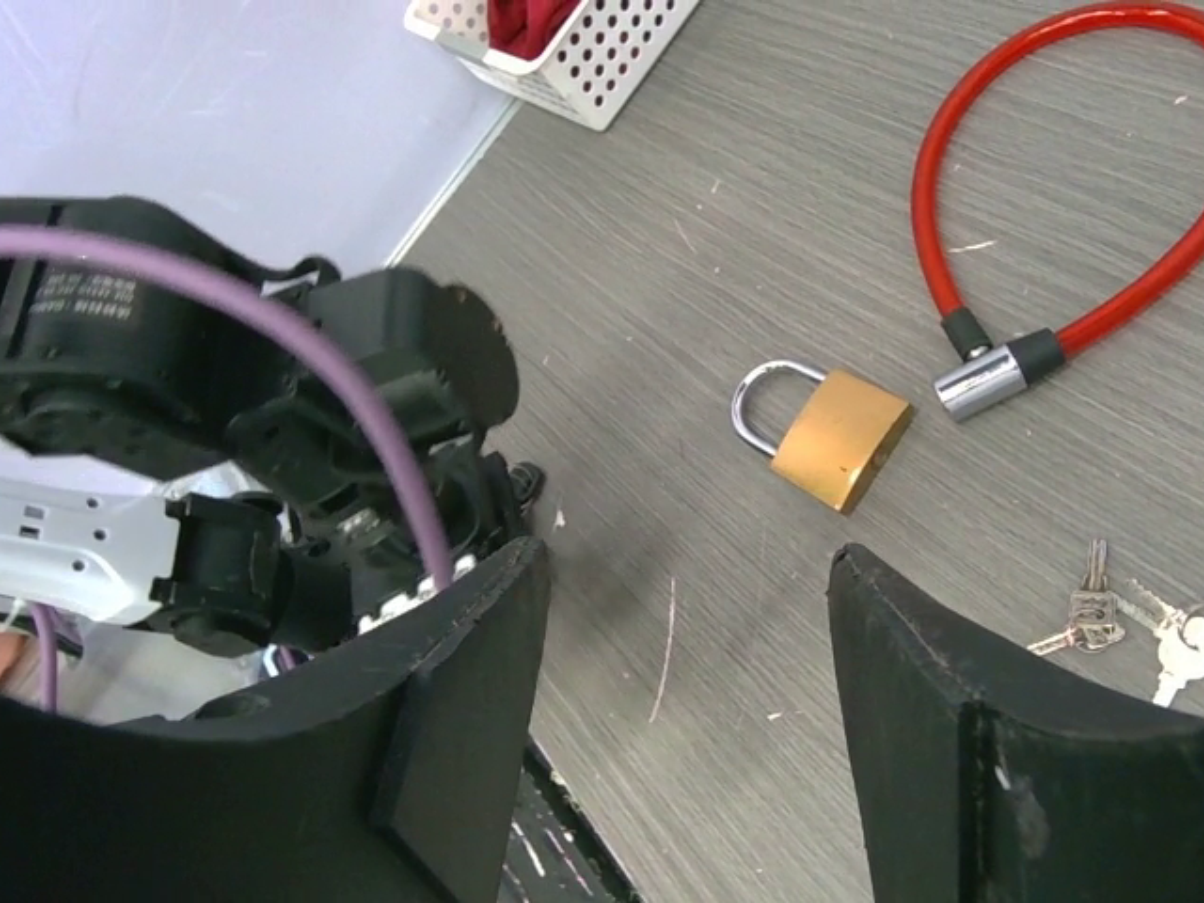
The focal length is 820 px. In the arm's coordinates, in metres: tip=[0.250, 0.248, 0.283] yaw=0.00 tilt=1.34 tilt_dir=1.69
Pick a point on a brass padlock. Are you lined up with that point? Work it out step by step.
Brass padlock: pixel (851, 424)
Where the gripper would land, going straight down: (967, 724)
Gap right in the image: about -0.034 m
Gap up in the image: about 0.149 m
Image right, in the arm's axes = (cos(yaw), sin(yaw)) = (cos(0.00), sin(0.00)) = (1.000, 0.000)
Image up, in the arm's axes = (-sin(yaw), cos(yaw)) = (0.000, 1.000)
Move = gap right * image right + gap up * image up = -0.034 * (1.000, 0.000) + 0.149 * (0.000, 1.000) = (-0.034, 0.149) m
Target = tip + move = (0.250, 0.248) + (-0.034, 0.149) = (0.216, 0.397) m
Length of the move = sqrt((-0.034)^2 + 0.149^2) = 0.153 m
Lined up (within 0.02 m)? 0.153 >= 0.02, so no
